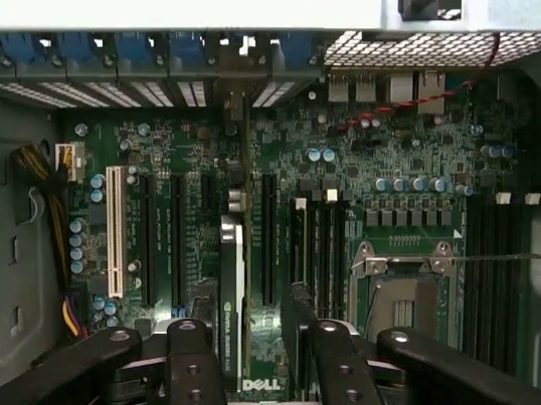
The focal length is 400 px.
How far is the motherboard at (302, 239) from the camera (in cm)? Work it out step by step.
Physical span ≈ 31.2 cm
Opposite edges: (70, 268), (520, 212)
Apparent span = sqrt((520 - 70)^2 + (268 - 212)^2) = 453 px
Depth = focal length * physical span / apparent span = 400 * 31.2 / 453 = 27.5 cm
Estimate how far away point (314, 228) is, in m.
0.269
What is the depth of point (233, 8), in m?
0.117
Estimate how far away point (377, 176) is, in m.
0.273
